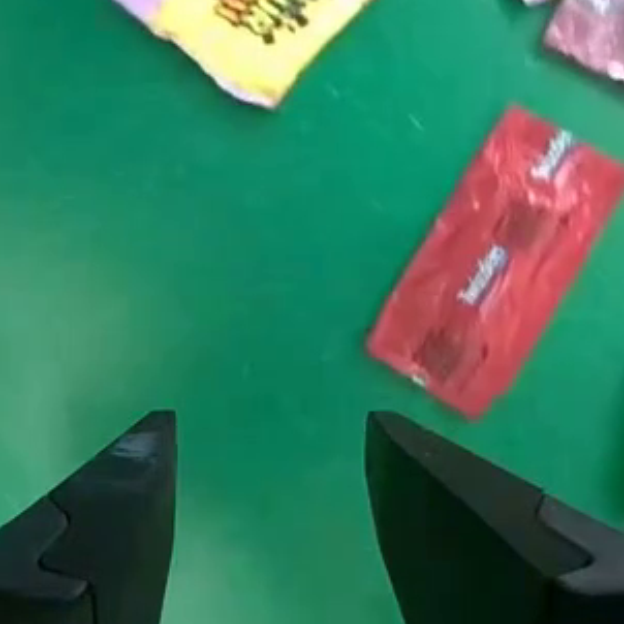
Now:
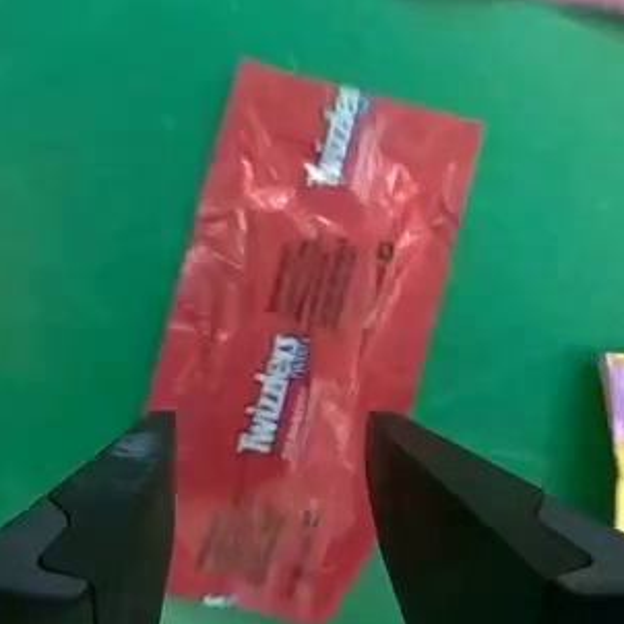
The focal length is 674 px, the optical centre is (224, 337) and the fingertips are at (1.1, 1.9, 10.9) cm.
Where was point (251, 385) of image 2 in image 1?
[473, 265]
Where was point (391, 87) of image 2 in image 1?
[588, 140]
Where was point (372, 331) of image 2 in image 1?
[546, 260]
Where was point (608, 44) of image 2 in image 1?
out of view
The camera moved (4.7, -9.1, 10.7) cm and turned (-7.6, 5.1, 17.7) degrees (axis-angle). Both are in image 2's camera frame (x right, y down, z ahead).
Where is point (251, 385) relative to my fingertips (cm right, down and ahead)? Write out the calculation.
Same point in image 1: (473, 265)
Lens distortion: small
Without the rotation = (473, 265) rotated by (7.6, -5.1, -17.7) degrees = (367, 113)
Shift in y = 113 − 385 = -272 px
Pixels from centre = 113 − 337 = -224 px
Depth = (focal length × move down − pixels from centre × move ahead) ÷ shift = (674 × (-9.1) − (-224) × 10.7) ÷ (-272) = (-6133.4 − (-2396.8)) ÷ (-272) = -3736.6 ÷ (-272) = 13.7 cm
Right of the camera = (x − centre x) × depth ÷ focal length = (251 − 224) × 13.7 ÷ 674 = 0.5 cm
Down from the camera = (y − centre y) × depth ÷ focal length = (385 − 337) × 13.7 ÷ 674 = 1.0 cm
From the fingertips = (right, down, depth) − fingertips = (0.5, 1.0, 13.7) − (1.1, 1.9, 10.9) = (-0.6, -0.9, 2.8) cm
Between the fingers? no
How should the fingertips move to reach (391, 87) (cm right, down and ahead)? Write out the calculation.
Same point in image 1: (588, 140)
Lens distortion: small
Without the rotation = (588, 140) rotated by (7.6, -5.1, -17.7) degrees = (442, -47)
Shift in y = -47 − 87 = -134 px
Pixels from centre = -47 − 337 = -384 px
Depth = (focal length × move down − pixels from centre × move ahead) ÷ shift = (674 × (-9.1) − (-384) × 10.7) ÷ (-134) = (-6133.4 − (-4108.8)) ÷ (-134) = -2024.6 ÷ (-134) = 15.1 cm
Right of the camera = (x − centre x) × depth ÷ focal length = (391 − 224) × 15.1 ÷ 674 = 3.7 cm
Down from the camera = (y − centre y) × depth ÷ focal length = (87 − 337) × 15.1 ÷ 674 = -5.6 cm
From the fingertips = (right, down, depth) − fingertips = (3.7, -5.6, 15.1) − (1.1, 1.9, 10.9) = (2.6, -7.5, 4.2) cm
Between the fingers? no
